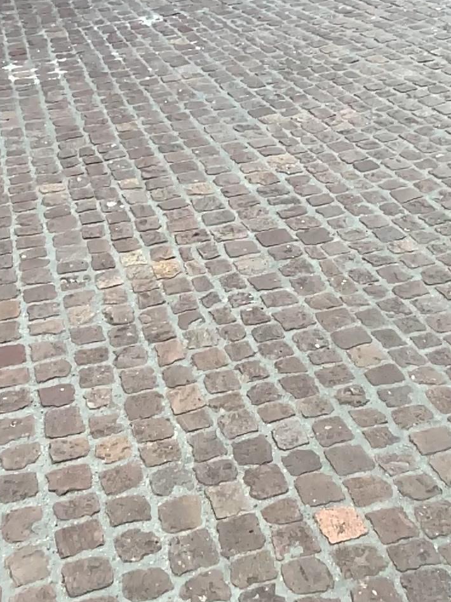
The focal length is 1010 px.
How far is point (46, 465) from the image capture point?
7.46 ft

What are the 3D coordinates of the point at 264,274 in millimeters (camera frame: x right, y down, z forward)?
(115, -79, 2946)

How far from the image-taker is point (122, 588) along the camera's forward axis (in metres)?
1.96

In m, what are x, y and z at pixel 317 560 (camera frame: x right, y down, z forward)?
(0.18, 0.49, 1.98)

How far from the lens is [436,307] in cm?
275

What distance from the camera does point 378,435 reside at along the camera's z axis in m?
2.28

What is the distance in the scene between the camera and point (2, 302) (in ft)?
9.51

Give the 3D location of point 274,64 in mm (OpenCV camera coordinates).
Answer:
(224, -1087, 4593)

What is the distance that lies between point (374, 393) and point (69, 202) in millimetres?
1471

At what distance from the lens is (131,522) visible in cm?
211

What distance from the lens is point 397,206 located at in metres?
3.29

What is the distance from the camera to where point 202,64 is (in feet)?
15.3

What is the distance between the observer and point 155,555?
202cm
